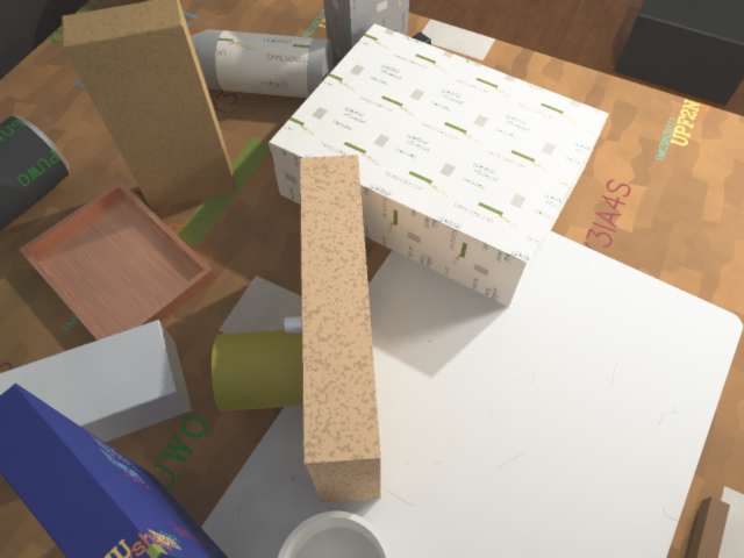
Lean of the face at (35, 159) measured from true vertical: 32°
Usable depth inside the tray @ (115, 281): 10 mm
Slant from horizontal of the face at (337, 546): 0°
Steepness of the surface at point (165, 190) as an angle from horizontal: 90°
